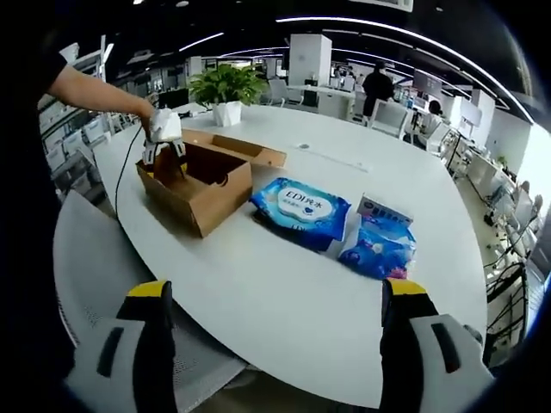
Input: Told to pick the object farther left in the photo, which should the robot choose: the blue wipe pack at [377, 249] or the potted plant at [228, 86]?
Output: The potted plant.
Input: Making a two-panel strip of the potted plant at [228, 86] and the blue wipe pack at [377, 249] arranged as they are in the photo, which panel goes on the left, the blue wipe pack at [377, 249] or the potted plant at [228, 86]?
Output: The potted plant.
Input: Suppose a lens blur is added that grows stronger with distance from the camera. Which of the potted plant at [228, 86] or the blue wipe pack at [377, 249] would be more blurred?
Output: The potted plant.
